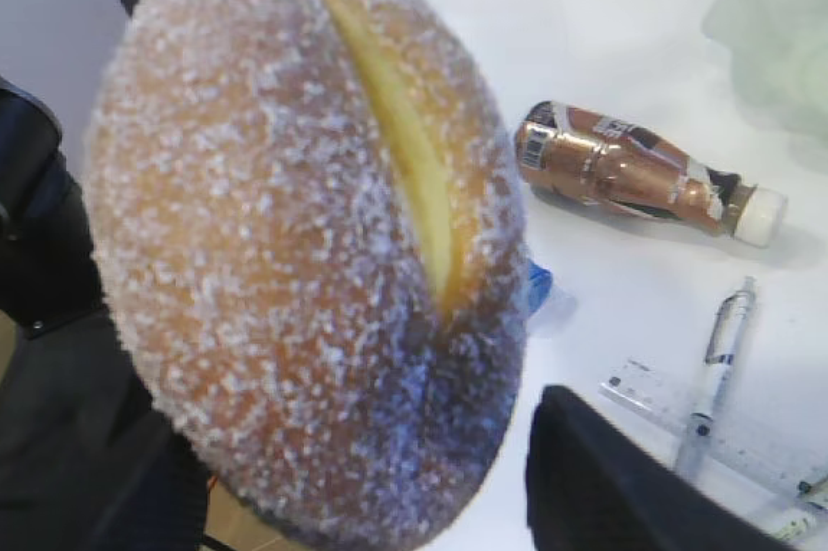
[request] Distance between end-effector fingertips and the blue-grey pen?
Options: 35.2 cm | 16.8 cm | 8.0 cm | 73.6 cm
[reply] 35.2 cm
